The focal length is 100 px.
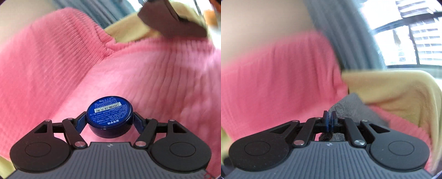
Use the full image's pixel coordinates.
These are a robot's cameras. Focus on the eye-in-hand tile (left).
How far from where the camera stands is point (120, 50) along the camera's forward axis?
0.46m

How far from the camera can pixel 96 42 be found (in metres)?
0.50

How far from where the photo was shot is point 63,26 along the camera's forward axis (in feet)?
1.37

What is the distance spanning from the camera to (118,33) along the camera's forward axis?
0.47 metres

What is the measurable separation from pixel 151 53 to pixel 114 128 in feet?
0.89

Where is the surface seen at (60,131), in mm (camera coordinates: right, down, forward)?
(-51, 41, 88)

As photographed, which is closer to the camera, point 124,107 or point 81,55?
point 124,107

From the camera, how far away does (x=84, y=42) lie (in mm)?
498

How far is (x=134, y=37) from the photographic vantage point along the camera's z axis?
439 mm

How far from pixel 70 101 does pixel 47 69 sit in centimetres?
16.7

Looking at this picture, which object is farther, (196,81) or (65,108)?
(65,108)

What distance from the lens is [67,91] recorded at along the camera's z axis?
41.3 centimetres

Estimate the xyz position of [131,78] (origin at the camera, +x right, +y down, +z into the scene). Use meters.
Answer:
(0.052, -0.029, 0.254)

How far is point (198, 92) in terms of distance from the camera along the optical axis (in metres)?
0.11

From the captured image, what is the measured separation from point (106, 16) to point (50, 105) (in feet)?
1.87

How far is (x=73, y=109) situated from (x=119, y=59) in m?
0.26
